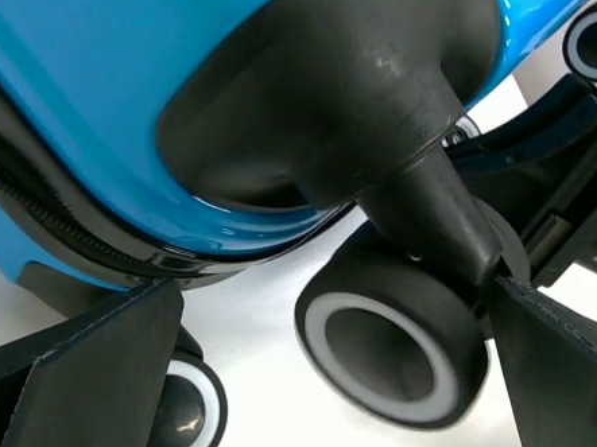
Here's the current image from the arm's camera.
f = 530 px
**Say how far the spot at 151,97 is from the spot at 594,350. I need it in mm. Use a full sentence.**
The direct distance between the spot at 151,97 and the spot at 594,350 works out to 109 millimeters.

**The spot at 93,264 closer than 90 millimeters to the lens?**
no

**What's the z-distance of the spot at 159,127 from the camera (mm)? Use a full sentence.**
The z-distance from the camera to the spot at 159,127 is 132 millimeters.

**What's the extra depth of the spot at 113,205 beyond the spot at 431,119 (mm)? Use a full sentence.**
The distance from the camera to the spot at 113,205 exceeds that to the spot at 431,119 by 39 millimeters.

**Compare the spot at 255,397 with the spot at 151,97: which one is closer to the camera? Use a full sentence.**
The nearer to the camera, of the spot at 255,397 and the spot at 151,97, is the spot at 151,97.

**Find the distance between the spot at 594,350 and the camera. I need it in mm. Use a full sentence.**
Seen from the camera, the spot at 594,350 lies at a depth of 85 millimeters.

